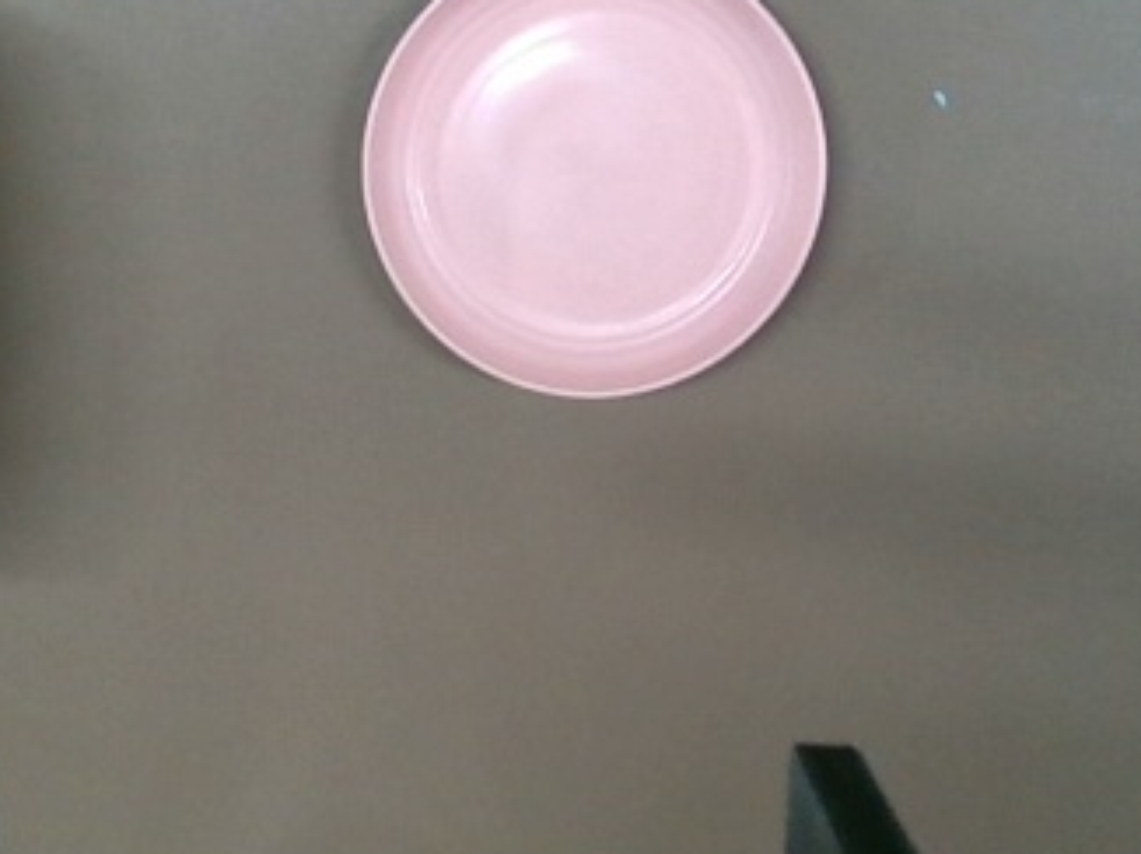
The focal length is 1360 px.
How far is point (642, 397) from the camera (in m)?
0.62
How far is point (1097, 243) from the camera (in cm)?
59.7
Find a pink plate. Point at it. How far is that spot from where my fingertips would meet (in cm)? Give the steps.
Where the fingertips would meet: at (391, 818), depth ≈ 16.4 cm
Pink plate: at (593, 134), depth ≈ 60.2 cm
Ahead = object depth − fingertip depth = 60.2 − 16.4 = 43.8 cm
Right of the fingertips ≈ 6.2 cm
Down from the fingertips ≈ -13.8 cm
Total distance = √(ahead² + right² + down²) = √(43.8² + 6.2² + (-13.8)²) = 46.3 cm
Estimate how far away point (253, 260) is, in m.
0.63
